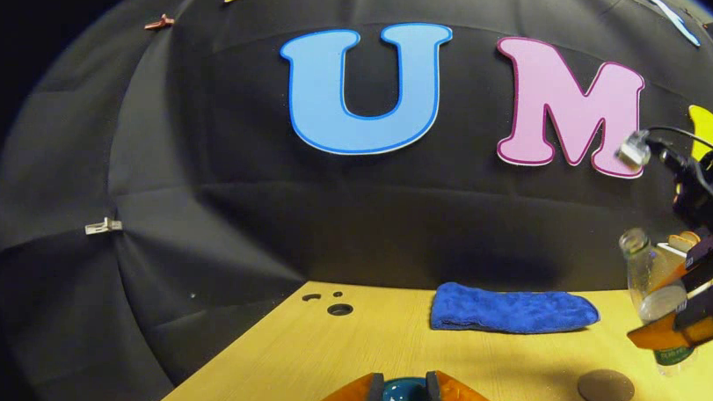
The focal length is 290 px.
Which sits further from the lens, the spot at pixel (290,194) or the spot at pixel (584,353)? spot at pixel (290,194)
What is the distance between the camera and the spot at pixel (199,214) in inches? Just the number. 24.7
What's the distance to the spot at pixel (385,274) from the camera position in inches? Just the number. 24.5
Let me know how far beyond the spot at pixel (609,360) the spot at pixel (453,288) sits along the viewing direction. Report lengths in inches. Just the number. 12.8
